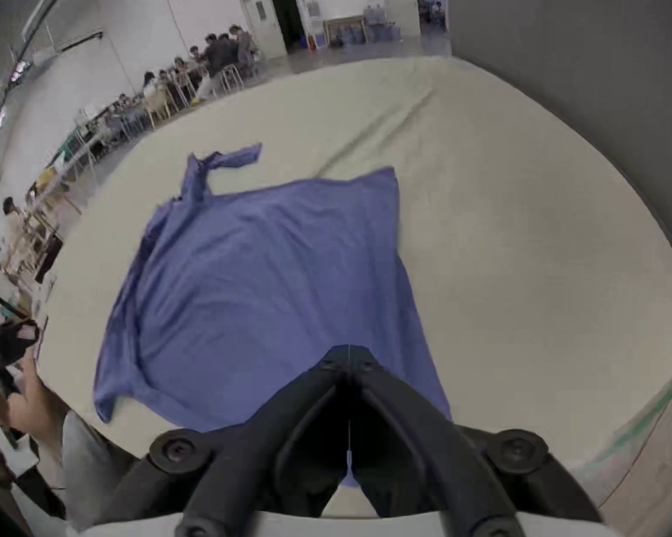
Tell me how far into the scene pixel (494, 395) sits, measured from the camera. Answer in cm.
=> Around 18.6 cm.
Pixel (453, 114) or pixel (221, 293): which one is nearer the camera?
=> Looks like pixel (221, 293).
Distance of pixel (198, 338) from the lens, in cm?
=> Looks like 29.0 cm.
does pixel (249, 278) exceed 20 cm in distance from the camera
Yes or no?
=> yes
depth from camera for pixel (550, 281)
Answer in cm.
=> Close to 22.3 cm.
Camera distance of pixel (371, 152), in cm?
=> Approximately 42.4 cm.
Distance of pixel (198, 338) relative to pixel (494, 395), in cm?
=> Roughly 35.0 cm.
